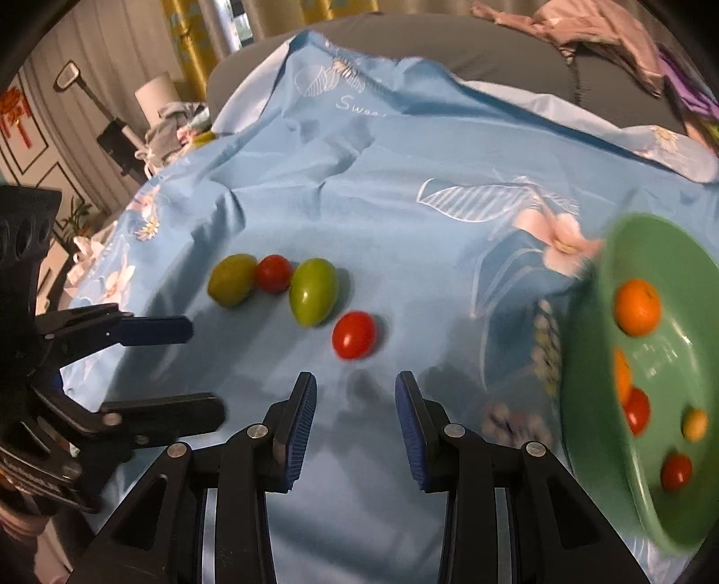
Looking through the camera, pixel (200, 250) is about 0.224 metres away.
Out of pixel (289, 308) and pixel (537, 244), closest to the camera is pixel (537, 244).
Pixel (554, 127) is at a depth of 0.287 metres.
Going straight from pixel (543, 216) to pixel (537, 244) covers 0.036 metres.
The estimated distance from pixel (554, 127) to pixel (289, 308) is 0.472 metres.
